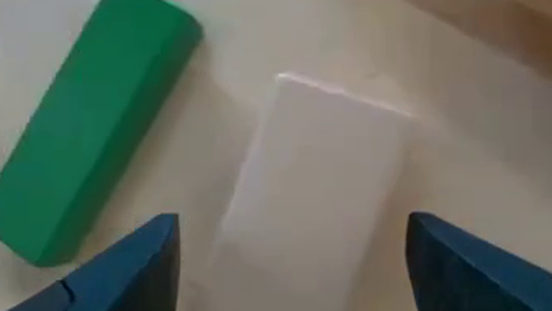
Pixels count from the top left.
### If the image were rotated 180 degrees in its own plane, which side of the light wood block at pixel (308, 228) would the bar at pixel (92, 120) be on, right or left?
right

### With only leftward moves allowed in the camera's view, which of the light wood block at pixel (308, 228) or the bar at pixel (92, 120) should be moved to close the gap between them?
the light wood block

